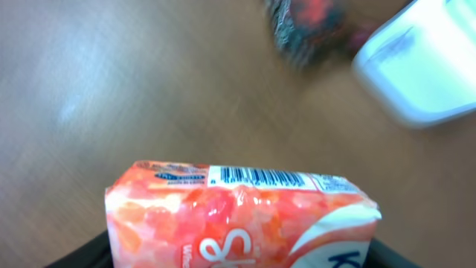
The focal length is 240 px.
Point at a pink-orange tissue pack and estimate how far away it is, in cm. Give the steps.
Location: (198, 216)
Opposite edges: (106, 214), (380, 214)
Size in the image = 380 - 106 = 274 px
Real size ≈ 6.5 cm
Depth = focal length × real size / size in the image = 240 × 6.5 / 274 = 5.7 cm
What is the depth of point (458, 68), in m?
0.169
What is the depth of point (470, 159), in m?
0.240
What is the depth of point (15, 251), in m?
0.131
